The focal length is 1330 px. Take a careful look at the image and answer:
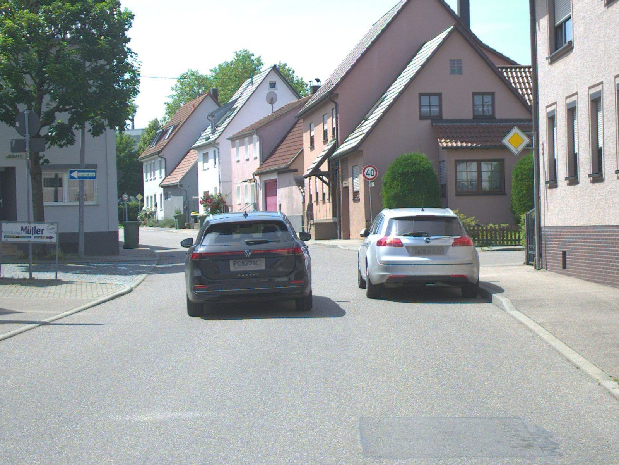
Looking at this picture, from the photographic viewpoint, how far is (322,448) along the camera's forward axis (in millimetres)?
8403

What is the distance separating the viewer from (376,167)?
49951 millimetres

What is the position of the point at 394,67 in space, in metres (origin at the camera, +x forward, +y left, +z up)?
(55.61, -3.57, 6.87)

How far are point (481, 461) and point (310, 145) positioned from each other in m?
63.9

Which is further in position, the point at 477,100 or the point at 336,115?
the point at 336,115

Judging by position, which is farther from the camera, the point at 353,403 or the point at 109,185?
the point at 109,185

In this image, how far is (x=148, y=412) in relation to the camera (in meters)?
9.90

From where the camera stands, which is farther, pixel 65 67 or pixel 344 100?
pixel 344 100

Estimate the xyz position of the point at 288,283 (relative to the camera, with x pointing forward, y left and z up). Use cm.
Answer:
(1771, 28, -68)

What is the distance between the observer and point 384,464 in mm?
7801

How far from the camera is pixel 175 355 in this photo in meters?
13.7

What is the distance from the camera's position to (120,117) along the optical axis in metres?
41.2

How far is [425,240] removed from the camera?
2081 cm

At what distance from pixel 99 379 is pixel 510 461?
212 inches

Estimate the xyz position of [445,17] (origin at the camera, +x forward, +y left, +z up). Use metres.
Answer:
(55.90, -5.73, 9.02)

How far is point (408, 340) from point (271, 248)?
11.7 feet

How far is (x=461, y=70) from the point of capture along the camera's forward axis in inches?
2001

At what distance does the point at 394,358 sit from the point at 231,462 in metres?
5.25

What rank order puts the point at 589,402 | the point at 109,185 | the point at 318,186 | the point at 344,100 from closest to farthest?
the point at 589,402 → the point at 109,185 → the point at 344,100 → the point at 318,186

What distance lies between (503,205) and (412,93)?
549cm

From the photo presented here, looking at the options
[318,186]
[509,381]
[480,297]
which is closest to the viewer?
[509,381]

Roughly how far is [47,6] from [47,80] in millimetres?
2410

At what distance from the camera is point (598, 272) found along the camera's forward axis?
2259cm
